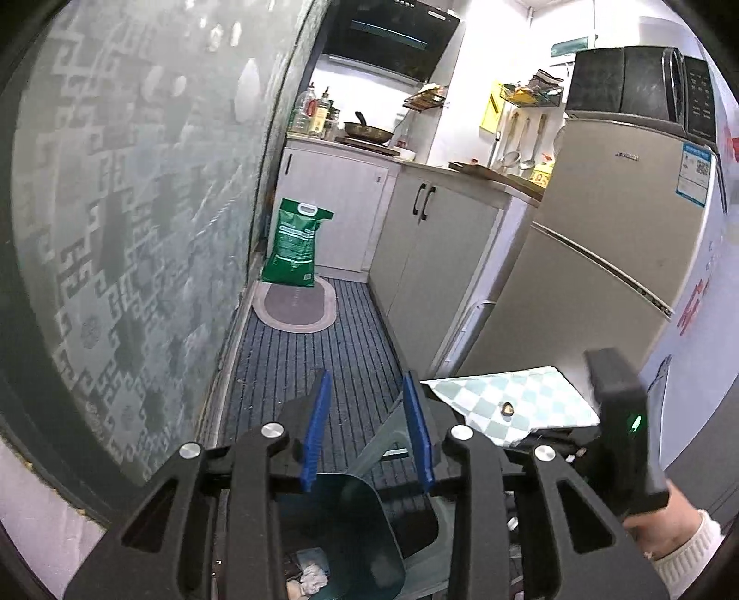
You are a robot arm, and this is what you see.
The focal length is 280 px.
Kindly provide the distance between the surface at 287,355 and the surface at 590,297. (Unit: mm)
That's roughly 908 mm.
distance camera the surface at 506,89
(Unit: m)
1.040 m.
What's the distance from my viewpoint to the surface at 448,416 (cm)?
That's 8.8 cm.
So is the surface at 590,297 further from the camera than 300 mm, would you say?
yes
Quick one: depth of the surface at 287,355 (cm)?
That's 96.5 cm.
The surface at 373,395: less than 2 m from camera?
yes
